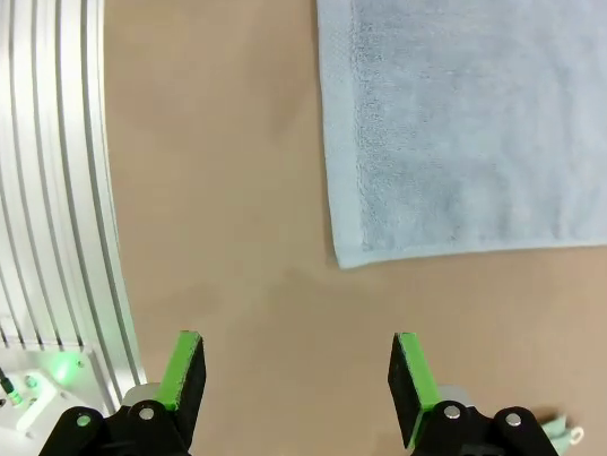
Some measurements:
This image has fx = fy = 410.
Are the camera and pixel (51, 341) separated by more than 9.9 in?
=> yes
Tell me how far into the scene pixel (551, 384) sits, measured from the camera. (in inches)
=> 11.8 in
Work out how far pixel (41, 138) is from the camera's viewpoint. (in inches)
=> 13.7 in
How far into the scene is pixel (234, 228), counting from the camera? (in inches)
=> 9.5 in
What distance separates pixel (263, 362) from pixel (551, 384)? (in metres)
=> 0.255 m
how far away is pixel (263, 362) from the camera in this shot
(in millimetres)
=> 269 mm
